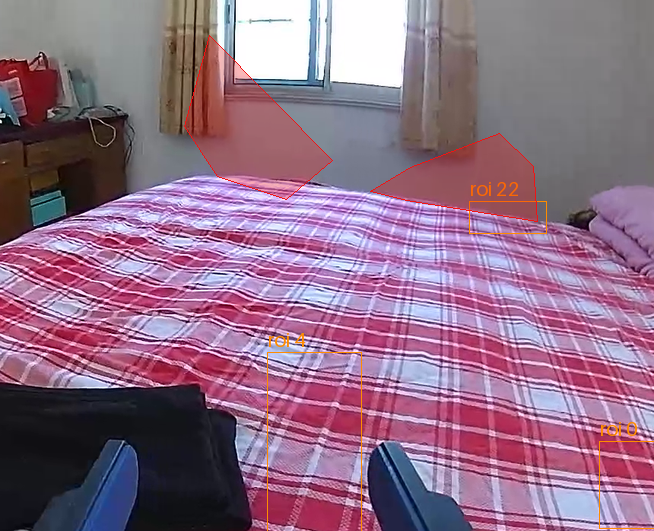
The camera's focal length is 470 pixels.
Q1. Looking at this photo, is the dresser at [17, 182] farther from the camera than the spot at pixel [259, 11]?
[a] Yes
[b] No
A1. b

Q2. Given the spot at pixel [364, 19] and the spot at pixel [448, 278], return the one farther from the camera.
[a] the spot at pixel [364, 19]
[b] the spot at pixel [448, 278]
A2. a

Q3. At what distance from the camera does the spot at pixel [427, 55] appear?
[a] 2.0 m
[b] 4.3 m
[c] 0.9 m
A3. a

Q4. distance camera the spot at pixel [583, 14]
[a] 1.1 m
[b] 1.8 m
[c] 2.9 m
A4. b

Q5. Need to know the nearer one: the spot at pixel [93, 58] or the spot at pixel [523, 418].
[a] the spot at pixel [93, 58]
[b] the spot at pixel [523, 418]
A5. b

